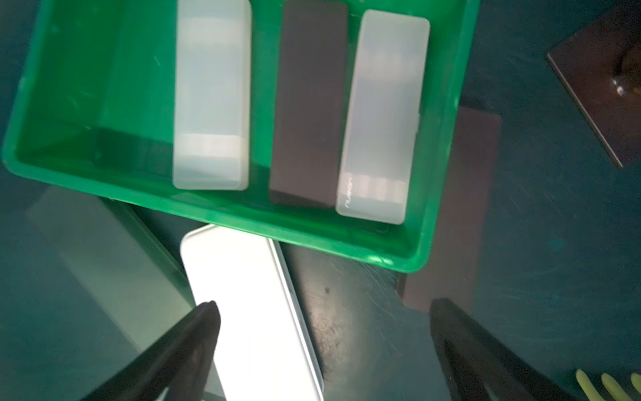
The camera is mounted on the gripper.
Find the gripper displacement, left-right and up-down in the camera view, that aligns it with the white case at (381, 128). 58 millimeters right / 41 millimeters up
